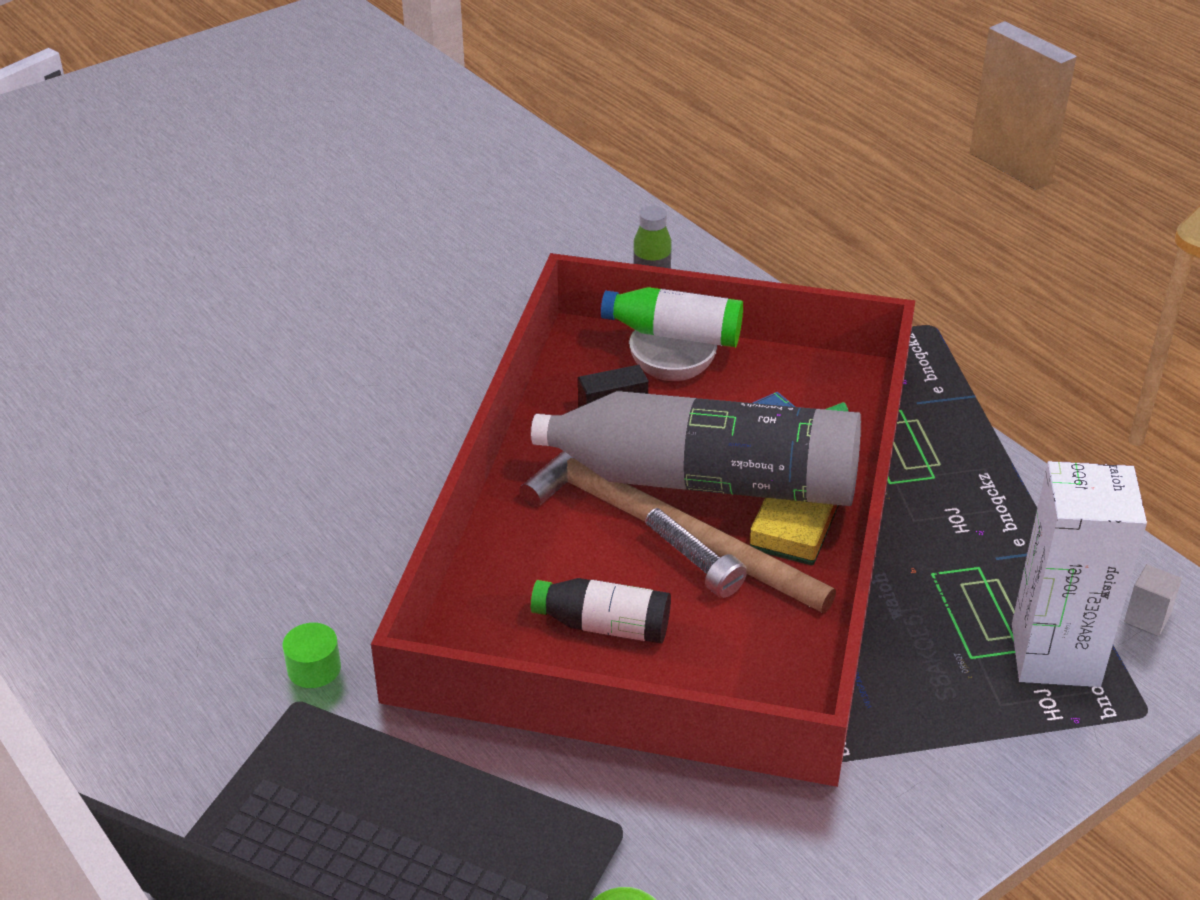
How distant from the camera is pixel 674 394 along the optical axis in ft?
5.880

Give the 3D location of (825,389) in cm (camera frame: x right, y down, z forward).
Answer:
(23.9, -6.4, 179.8)

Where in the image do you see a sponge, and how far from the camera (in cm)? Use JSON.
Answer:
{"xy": [792, 529], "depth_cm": 159.3}

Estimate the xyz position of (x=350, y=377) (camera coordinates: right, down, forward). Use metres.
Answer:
(-0.268, -0.078, 1.822)

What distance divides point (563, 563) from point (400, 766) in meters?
0.281

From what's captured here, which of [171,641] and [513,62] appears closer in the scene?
[171,641]

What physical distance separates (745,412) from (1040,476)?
1.085ft

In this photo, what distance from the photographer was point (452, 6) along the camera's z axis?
10.803ft

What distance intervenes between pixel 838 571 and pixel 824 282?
2.043 m

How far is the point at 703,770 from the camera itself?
141.6 cm

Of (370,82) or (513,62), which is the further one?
(513,62)

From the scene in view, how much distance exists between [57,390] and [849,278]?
2105 millimetres

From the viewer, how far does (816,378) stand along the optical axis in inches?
71.33

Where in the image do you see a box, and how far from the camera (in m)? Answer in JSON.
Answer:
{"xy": [1077, 572], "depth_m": 1.397}

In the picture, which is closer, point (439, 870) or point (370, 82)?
point (439, 870)

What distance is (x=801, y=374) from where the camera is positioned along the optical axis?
1.817 m

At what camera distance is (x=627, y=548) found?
161.4 cm

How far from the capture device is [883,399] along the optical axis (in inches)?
70.25

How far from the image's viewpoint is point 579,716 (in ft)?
4.663
